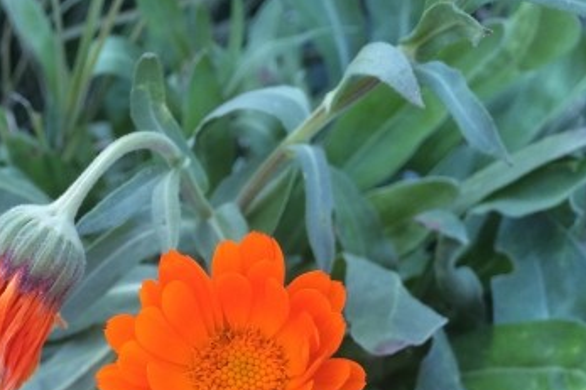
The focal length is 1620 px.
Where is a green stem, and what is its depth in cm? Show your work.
Pixel: (108, 161)
Endpoints: (54, 203), (164, 135)
Apparent size = √((164 - 54)² + (203 - 135)²) = 129 px
Physical size ≈ 2.2 cm
Distance = focal length · physical size / apparent size = 1620 · 2.2 / 129 = 27.6 cm
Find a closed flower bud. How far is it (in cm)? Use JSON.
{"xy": [19, 294], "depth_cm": 27.5}
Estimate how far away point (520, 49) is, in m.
0.36
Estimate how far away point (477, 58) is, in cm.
36.2
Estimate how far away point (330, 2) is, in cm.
41.6
